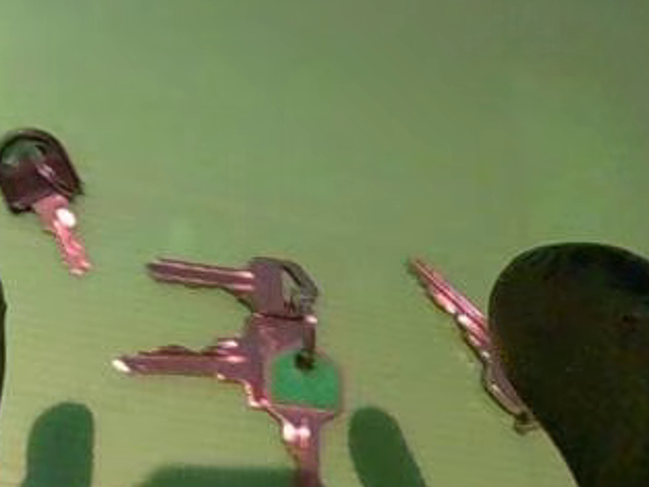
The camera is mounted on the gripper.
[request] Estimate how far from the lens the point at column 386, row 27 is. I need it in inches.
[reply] around 11.9 in
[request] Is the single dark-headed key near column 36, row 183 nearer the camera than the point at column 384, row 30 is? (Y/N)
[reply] Y
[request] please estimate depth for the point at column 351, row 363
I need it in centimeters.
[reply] around 22.6 cm
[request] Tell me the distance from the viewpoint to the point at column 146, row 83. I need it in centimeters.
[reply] around 24.8 cm
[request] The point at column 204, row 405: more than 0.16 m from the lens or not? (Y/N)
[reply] Y
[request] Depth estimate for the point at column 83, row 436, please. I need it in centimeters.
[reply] around 19.0 cm
